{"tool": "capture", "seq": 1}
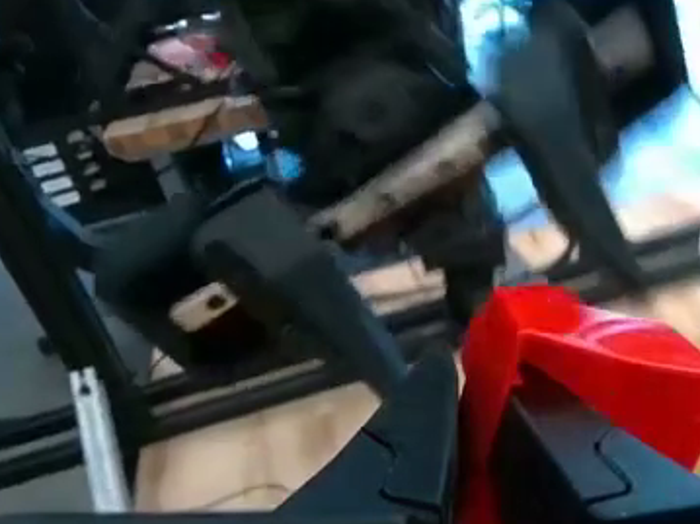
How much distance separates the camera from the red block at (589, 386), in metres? 0.085
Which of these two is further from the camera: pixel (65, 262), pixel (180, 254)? pixel (65, 262)
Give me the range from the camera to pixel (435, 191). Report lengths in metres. 0.199
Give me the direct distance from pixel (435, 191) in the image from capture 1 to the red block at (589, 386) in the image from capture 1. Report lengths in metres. 0.121
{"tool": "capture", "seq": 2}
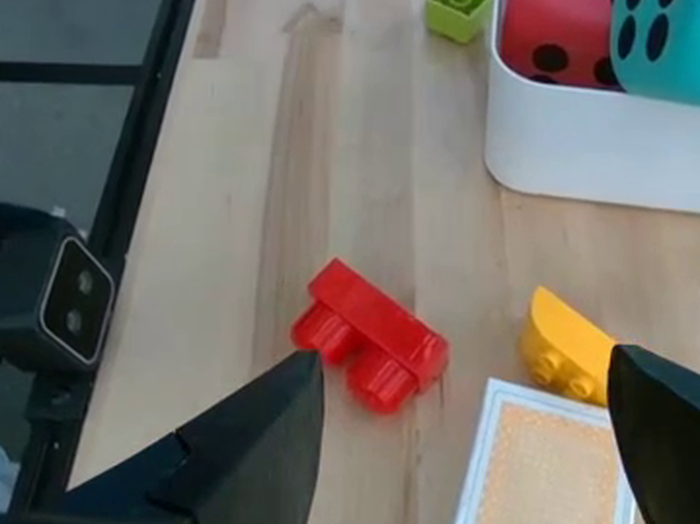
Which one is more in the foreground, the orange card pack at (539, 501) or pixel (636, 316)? orange card pack at (539, 501)
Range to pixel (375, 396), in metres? 0.257
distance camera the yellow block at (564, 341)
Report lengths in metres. 0.253
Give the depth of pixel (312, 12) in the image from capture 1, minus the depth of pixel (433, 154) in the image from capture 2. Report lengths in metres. -0.164
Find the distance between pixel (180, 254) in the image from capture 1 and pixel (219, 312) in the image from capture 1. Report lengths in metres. 0.023
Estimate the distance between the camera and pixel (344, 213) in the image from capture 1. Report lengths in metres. 0.194
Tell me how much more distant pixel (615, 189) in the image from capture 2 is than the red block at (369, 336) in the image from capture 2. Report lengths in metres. 0.053
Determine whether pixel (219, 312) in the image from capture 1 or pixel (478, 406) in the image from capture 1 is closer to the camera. pixel (478, 406) in the image from capture 1
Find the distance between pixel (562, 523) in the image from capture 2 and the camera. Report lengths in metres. 0.229
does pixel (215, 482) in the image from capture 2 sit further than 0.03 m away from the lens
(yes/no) Yes
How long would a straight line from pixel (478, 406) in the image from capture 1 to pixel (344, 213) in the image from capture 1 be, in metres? 0.109
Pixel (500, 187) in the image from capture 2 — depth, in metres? 0.334
